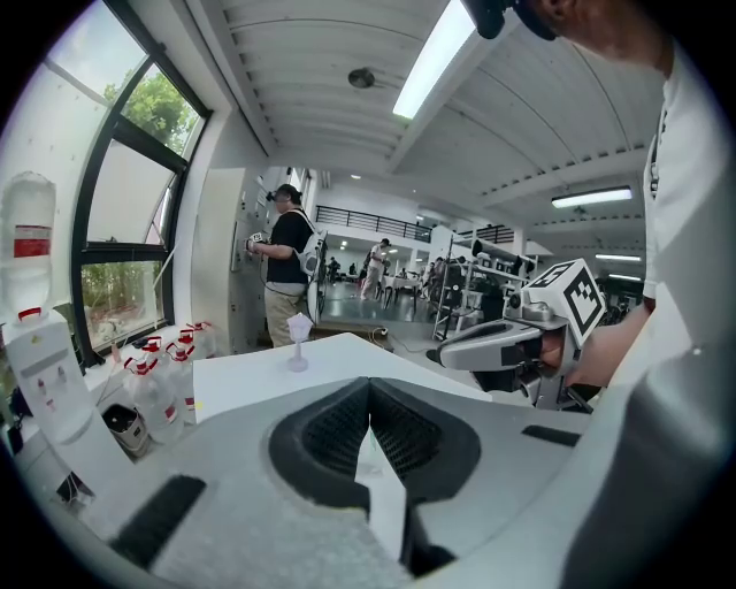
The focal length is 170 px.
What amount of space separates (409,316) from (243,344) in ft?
10.69

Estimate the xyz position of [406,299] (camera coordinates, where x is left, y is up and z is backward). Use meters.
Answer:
(-0.948, -0.166, -4.187)

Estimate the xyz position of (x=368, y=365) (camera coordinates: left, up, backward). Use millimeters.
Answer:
(-3, -278, -636)

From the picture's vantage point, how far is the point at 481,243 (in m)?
2.34

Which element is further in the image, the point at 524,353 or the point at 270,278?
the point at 270,278

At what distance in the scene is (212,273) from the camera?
3.896ft

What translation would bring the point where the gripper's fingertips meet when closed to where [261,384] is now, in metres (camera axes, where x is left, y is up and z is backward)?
(0.308, -0.207, -0.303)

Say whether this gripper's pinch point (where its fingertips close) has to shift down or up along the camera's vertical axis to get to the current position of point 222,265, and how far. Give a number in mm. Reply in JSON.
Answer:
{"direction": "up", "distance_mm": 287}

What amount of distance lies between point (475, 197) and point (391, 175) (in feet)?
5.57

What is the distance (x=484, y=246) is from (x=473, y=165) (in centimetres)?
127.1

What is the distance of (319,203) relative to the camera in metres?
4.16

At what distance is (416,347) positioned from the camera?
2648mm

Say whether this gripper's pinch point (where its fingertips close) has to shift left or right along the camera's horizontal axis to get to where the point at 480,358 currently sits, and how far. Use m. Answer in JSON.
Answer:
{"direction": "right", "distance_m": 0.101}

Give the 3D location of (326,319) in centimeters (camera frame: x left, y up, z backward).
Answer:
(70.4, -44.5, -286.6)

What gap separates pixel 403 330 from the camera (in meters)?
3.30

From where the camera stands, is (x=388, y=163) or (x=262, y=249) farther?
(x=388, y=163)

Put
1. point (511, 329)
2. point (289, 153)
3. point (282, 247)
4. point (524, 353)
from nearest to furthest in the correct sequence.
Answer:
point (524, 353) → point (511, 329) → point (282, 247) → point (289, 153)

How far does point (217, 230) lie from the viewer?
115.1 centimetres

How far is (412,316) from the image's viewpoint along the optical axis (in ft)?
12.80

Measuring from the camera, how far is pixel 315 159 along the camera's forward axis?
88.93 inches

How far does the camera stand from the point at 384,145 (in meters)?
2.05

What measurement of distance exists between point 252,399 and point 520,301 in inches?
22.47

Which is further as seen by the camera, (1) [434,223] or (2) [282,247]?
(1) [434,223]

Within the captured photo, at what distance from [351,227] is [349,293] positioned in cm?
172.0

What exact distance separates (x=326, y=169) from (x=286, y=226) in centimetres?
190.2

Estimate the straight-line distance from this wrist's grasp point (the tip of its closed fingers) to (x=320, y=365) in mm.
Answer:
544

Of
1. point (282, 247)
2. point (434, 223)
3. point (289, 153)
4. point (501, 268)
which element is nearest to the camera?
point (282, 247)
